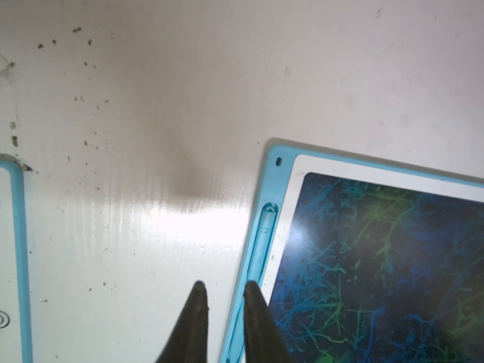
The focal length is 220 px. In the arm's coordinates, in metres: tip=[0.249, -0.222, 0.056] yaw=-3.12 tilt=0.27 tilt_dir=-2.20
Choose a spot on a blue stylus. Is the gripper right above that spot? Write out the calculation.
Blue stylus: at (264, 238)
Where the gripper would land: (215, 235)
Error right in the image ≈ 0.030 m
Error up in the image ≈ -0.002 m
Image right, in the arm's axes = (cos(yaw), sin(yaw)) = (cos(-3.12), sin(-3.12)) = (-1.000, -0.022)
Image up, in the arm's axes = (-sin(yaw), cos(yaw)) = (0.022, -1.000)
Move = error right × image right + error up × image up = 0.030 × (-1.000, -0.022) + (-0.002) × (0.022, -1.000) = (-0.030, 0.001) m
New position = tip + move = (0.249, -0.222) + (-0.030, 0.001) = (0.219, -0.221) m
Distance to move = √((-0.030)² + 0.001²) = 0.030 m
Lined up (within 0.02 m)? 0.030 ≥ 0.02, so no
